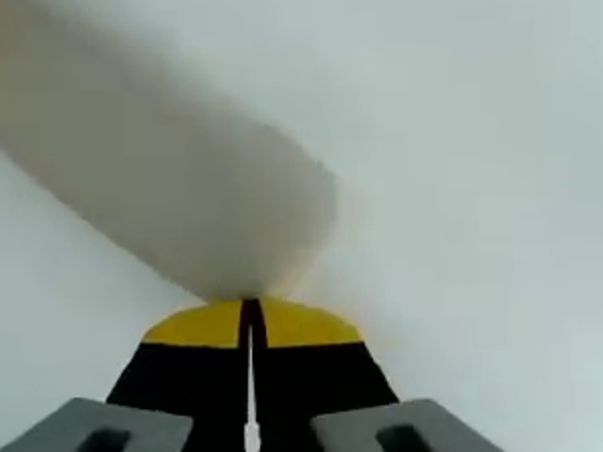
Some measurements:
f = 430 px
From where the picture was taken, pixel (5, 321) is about 16.3 centimeters away.
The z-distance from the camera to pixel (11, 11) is 13.2 centimeters.
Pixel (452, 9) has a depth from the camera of 13.8 centimeters.
